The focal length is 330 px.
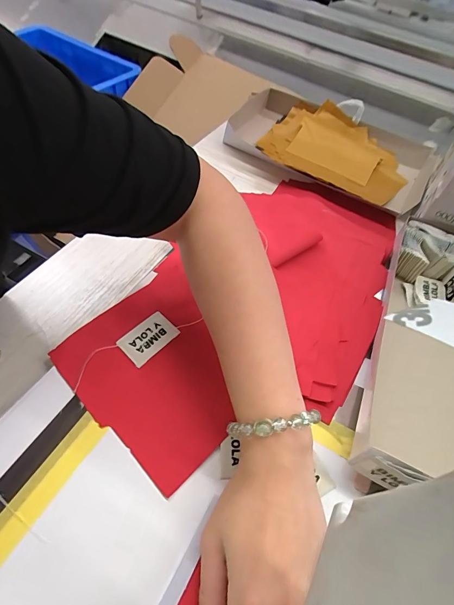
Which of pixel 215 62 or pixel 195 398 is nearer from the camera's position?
pixel 195 398

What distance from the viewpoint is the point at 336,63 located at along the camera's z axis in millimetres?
918

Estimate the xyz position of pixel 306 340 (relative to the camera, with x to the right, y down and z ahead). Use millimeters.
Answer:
(79, 38, 333)

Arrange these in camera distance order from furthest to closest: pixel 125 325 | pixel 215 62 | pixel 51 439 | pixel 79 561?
pixel 215 62, pixel 125 325, pixel 51 439, pixel 79 561

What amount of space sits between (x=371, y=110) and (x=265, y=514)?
99.1 centimetres

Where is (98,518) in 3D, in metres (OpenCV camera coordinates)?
(-0.090, 0.152, 0.233)

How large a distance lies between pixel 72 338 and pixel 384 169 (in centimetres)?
56.4

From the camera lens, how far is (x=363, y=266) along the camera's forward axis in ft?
1.33

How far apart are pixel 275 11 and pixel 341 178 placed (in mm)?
712

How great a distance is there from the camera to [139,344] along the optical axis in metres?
0.31

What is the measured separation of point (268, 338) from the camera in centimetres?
23.1

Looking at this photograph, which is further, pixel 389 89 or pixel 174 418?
pixel 389 89

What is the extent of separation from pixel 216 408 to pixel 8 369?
0.20 meters

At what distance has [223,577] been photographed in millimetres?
202

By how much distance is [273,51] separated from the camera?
39.29 inches

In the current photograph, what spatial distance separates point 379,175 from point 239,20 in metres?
0.74

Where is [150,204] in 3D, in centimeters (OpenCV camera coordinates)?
(-5.4, -6.9, 23.3)

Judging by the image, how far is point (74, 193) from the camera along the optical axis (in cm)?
19.0

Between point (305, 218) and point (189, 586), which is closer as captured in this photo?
point (189, 586)

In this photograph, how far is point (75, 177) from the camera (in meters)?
0.18

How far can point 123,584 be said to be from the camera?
8.43 inches

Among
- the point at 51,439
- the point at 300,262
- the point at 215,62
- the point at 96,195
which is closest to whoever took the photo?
the point at 96,195
